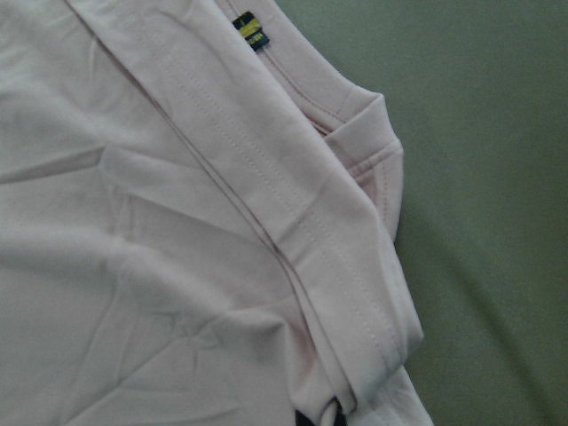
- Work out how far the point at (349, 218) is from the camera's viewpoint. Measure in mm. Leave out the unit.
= 164
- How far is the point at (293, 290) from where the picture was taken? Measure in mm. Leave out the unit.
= 169
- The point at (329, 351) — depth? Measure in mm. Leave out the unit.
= 159
